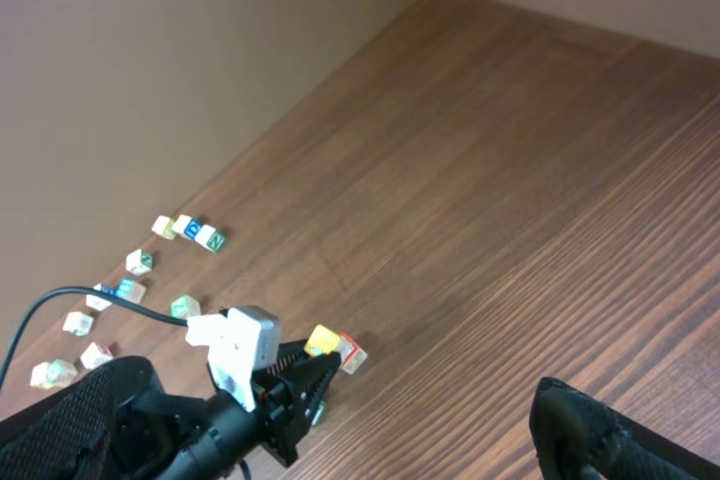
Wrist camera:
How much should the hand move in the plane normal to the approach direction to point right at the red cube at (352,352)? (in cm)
3.1 cm to the right / 23.9 cm down
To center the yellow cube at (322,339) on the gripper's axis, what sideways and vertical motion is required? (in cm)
0.2 cm to the left / 19.8 cm down
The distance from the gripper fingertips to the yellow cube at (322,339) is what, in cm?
~34.1 cm
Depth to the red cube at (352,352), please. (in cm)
~47.5 cm
